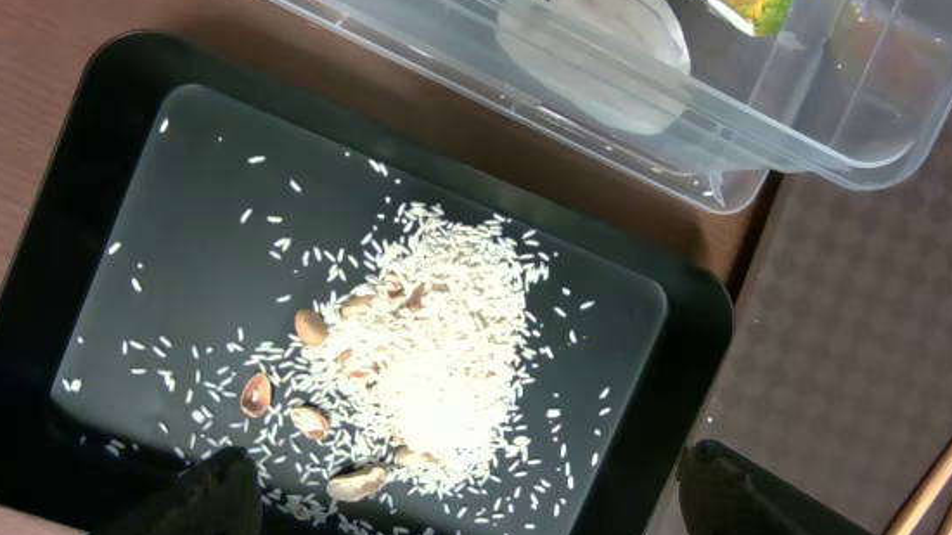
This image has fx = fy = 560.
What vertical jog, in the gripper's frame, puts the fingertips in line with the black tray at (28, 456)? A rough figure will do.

down 10 cm

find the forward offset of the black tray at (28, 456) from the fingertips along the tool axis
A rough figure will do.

11 cm

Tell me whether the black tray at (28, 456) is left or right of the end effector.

left

